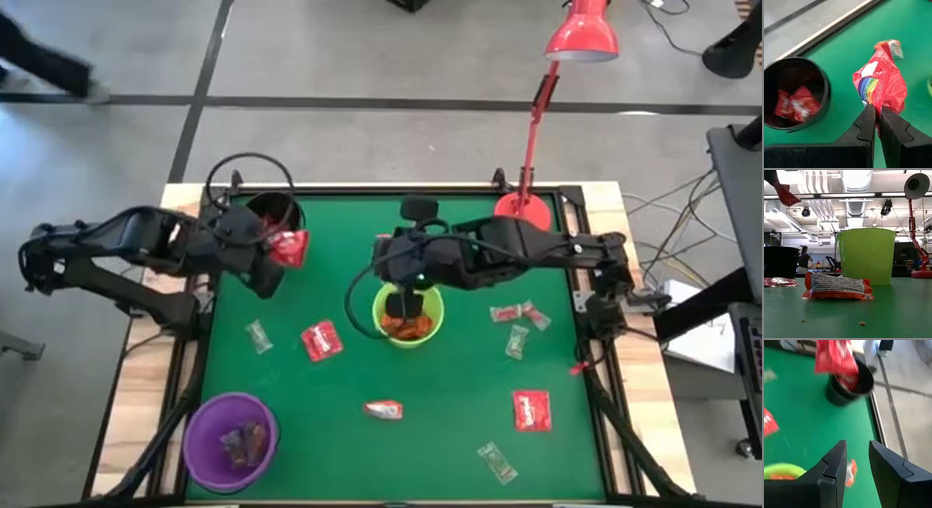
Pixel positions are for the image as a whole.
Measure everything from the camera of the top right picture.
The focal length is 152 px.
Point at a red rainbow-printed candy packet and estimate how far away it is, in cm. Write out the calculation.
Position in the image: (880, 81)
Endpoints: (853, 82), (902, 77)
Apparent size = √((902 - 853)² + (82 - 77)²) = 49 px
Real size ≈ 4.3 cm
Depth = focal length × real size / apparent size = 152 × 4.3 / 49 = 13.3 cm
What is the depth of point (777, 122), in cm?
30.3
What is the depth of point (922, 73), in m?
0.434
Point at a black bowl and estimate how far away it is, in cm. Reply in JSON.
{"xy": [789, 94], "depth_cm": 38.6}
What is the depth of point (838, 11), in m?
1.593
